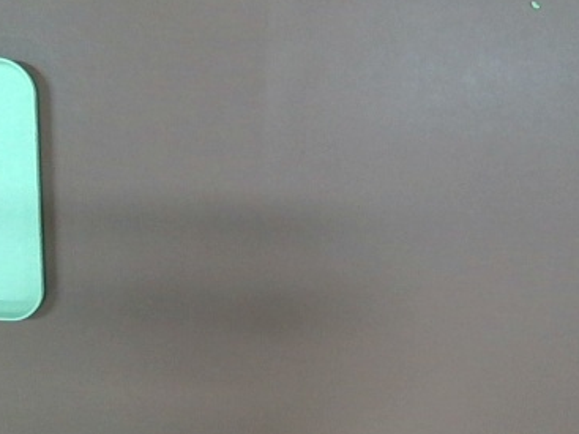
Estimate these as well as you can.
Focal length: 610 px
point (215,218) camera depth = 630 millimeters
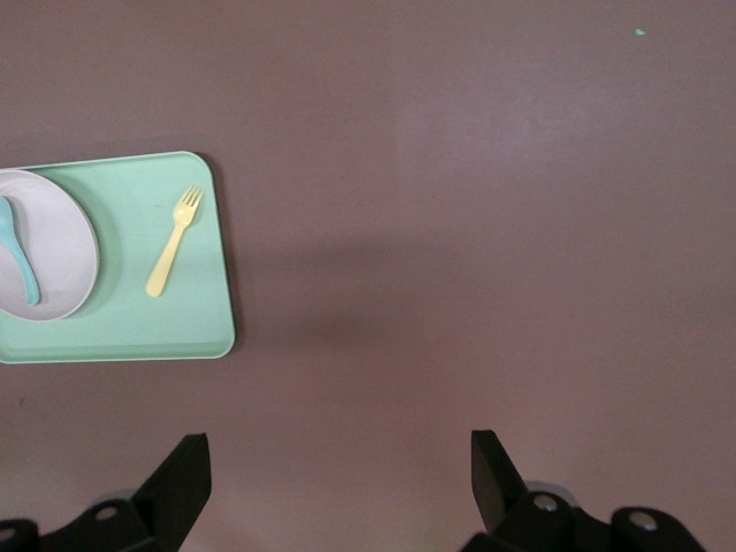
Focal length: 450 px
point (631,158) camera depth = 473 millimeters
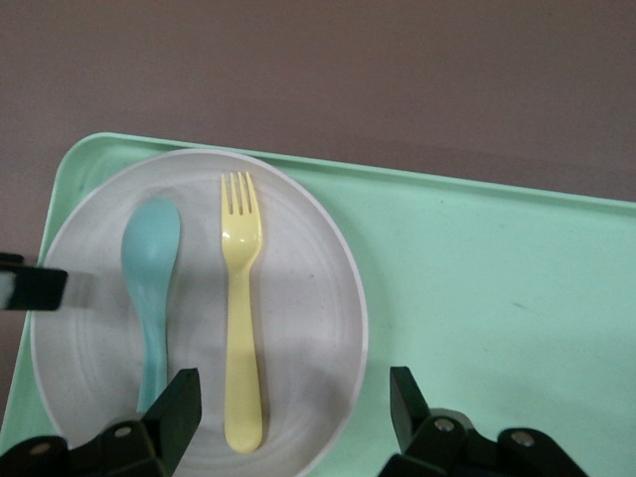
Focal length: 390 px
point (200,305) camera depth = 234 millimeters
